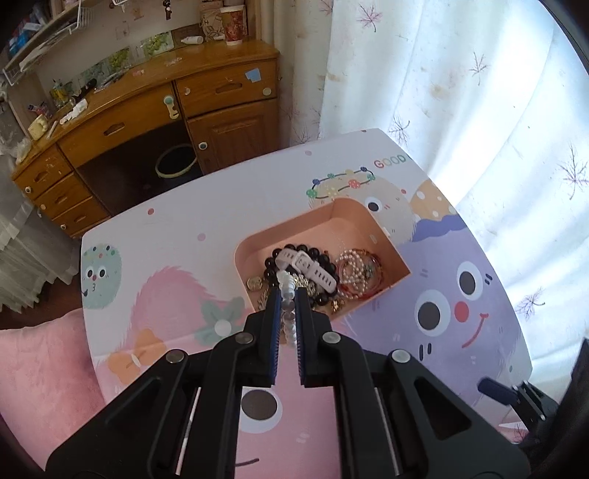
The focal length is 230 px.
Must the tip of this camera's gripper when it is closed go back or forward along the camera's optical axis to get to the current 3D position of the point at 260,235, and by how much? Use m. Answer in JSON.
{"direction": "forward", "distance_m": 0.138}

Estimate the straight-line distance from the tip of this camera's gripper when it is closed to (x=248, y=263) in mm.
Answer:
166

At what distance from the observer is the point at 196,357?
65mm

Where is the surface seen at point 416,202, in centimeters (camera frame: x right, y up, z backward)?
(22.4, 5.0, -35.1)

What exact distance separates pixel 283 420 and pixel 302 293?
0.206 metres

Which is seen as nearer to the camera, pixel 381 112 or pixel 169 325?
pixel 169 325

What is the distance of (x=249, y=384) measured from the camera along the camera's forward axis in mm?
62

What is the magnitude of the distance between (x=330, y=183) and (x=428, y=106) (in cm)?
23.5

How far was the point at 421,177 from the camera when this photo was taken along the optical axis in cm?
38.3

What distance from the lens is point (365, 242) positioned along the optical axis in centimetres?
30.3

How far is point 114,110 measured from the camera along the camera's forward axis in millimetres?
485

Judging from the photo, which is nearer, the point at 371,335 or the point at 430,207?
the point at 371,335

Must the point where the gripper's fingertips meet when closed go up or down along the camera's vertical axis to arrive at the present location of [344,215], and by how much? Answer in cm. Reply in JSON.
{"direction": "up", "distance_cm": 5.7}

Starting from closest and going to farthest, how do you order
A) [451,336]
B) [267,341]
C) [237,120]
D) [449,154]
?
1. [267,341]
2. [451,336]
3. [449,154]
4. [237,120]

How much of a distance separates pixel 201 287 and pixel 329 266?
16.6cm

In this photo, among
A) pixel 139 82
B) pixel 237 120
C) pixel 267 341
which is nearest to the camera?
pixel 267 341

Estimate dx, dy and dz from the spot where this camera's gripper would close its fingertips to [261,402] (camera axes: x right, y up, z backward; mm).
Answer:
(-31, -164, -75)

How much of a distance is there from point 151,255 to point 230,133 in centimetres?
63.5

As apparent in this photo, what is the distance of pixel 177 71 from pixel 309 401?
2.743 ft

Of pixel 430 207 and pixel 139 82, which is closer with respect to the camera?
pixel 430 207

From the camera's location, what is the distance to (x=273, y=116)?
2.585 ft

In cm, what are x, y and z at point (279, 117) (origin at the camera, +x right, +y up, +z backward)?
(-3.7, 46.8, -85.3)

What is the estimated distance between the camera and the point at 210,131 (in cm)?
73.5

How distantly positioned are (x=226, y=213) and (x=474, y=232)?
44.1cm

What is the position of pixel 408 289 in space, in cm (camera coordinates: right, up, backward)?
(16.6, -8.1, -27.6)

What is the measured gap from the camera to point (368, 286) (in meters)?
0.270

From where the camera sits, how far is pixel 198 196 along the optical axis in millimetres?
346
